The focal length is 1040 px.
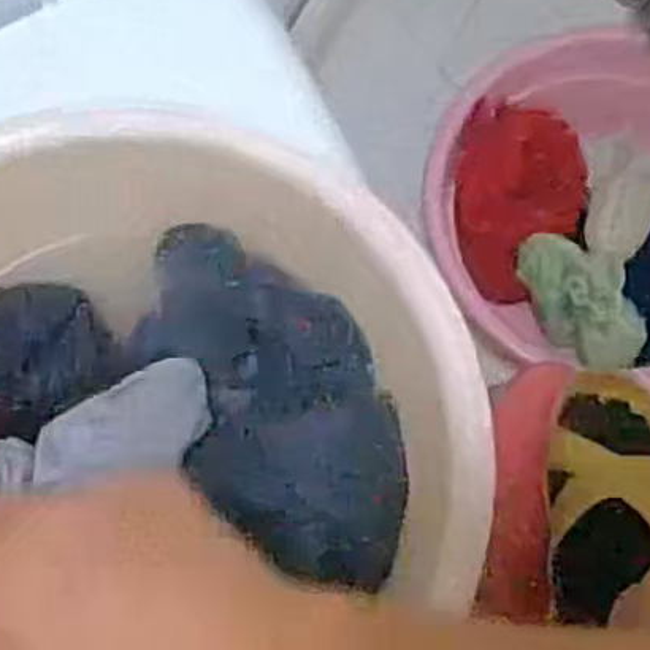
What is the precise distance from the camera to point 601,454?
2.710ft

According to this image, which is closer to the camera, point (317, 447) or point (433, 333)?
point (433, 333)

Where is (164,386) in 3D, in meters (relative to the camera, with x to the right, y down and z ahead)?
(-0.083, 0.031, 0.534)

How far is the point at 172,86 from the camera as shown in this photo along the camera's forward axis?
0.795 metres

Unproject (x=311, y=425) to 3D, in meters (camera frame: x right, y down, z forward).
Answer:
(-0.007, 0.054, 0.558)

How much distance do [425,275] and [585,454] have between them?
15.35 inches

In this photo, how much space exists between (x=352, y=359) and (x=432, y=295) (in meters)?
0.077

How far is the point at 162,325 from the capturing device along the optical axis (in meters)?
0.591

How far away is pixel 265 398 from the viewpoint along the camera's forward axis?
56.5 centimetres

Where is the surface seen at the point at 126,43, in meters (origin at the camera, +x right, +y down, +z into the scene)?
(-0.149, -0.210, 0.777)

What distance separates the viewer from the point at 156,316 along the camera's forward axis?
594 mm

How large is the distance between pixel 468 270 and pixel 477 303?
6.5cm

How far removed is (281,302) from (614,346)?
53.2cm

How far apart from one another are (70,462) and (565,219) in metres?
0.718

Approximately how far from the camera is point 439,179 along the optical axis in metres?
1.031

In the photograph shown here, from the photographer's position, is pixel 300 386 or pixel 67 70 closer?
pixel 300 386

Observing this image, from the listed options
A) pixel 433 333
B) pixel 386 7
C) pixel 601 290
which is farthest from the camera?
pixel 386 7

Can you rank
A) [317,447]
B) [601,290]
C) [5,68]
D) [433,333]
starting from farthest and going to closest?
[601,290] → [5,68] → [317,447] → [433,333]

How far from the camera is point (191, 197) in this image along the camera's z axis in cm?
65.0

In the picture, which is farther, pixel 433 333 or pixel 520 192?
pixel 520 192

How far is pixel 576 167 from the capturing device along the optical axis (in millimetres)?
1067

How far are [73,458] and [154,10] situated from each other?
0.428 m

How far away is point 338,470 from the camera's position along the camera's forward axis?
1.793 feet
